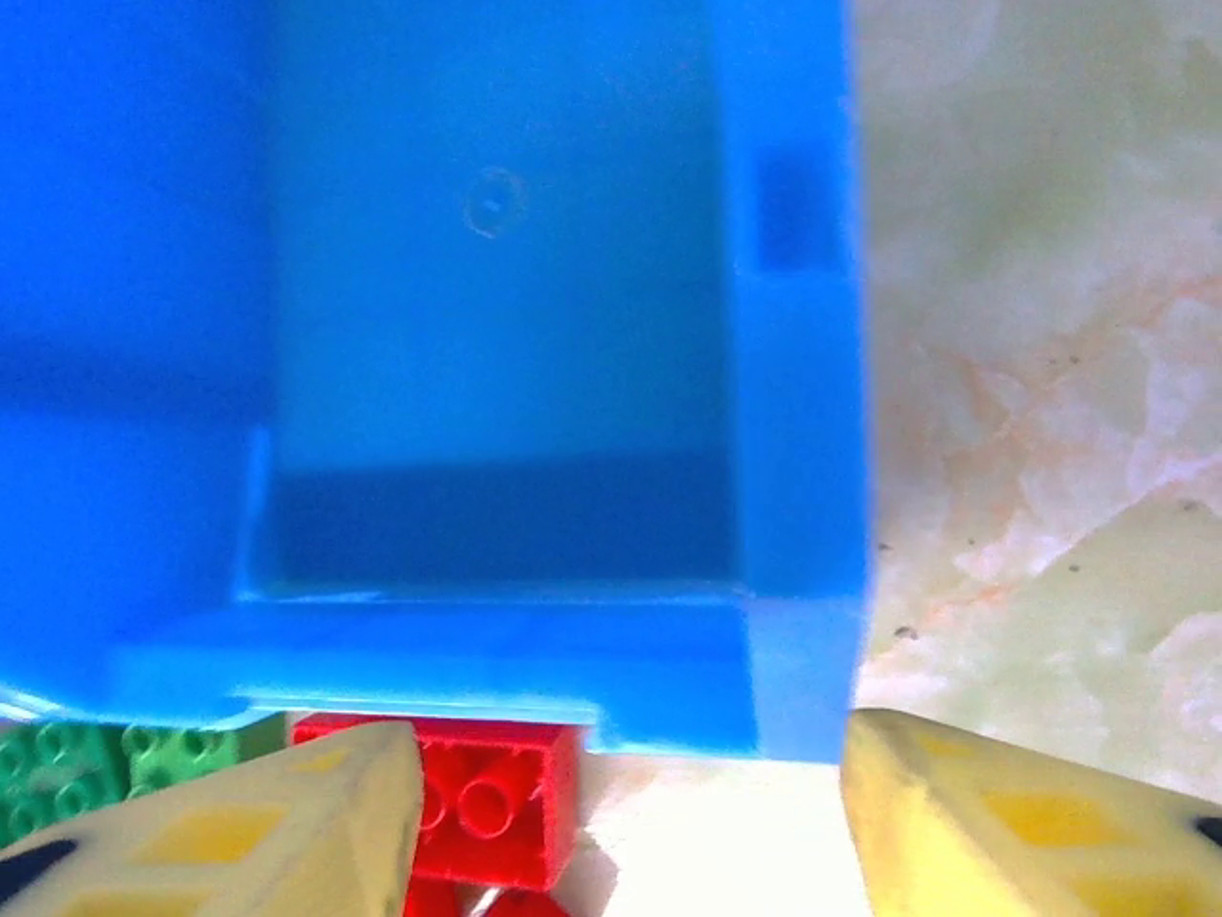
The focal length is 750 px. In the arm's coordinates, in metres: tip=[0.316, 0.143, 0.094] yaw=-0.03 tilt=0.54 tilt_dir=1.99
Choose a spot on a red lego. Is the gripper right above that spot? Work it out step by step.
Red lego: pixel (487, 793)
Spot straight below the gripper: (668, 700)
Gap right in the picture ≈ -0.050 m
Gap up in the picture ≈ -0.034 m
Picture right, in the arm's axes = (cos(yaw), sin(yaw)) = (cos(-0.03), sin(-0.03)) = (1.000, -0.030)
Picture up, in the arm's axes = (-sin(yaw), cos(yaw)) = (0.030, 1.000)
Move = gap right * picture right + gap up * picture up = -0.050 * (1.000, -0.030) + (-0.034) * (0.030, 1.000) = (-0.051, -0.033) m
Goal = tip + move = (0.316, 0.143) + (-0.051, -0.033) = (0.265, 0.110) m
Length of the move = sqrt((-0.051)^2 + (-0.033)^2) = 0.061 m
Lined up (within 0.02 m)? 0.061 >= 0.02, so no
